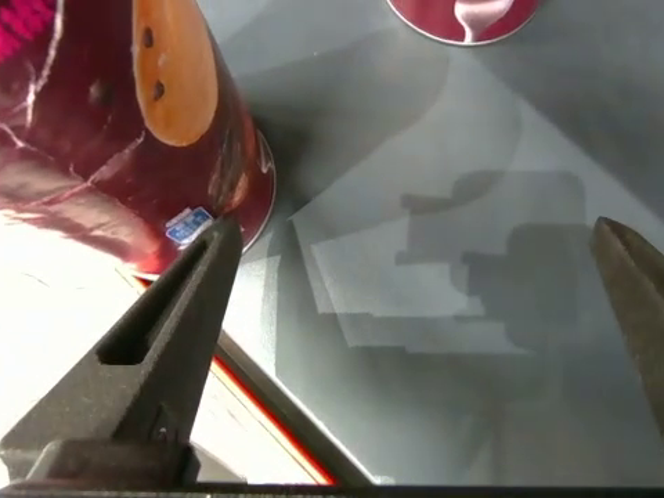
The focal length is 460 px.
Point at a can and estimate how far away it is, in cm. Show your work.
Location: (468, 22)
Opposite edges: (406, 22), (526, 22)
Size in pixels = 526 - 406 = 120 px
True size ≈ 4.6 cm
Distance from the camera = focal length · true size / size in pixels = 460 · 4.6 / 120 = 17.6 cm
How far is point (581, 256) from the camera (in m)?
0.167
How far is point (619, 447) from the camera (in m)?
0.154
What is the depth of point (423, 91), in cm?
17.8
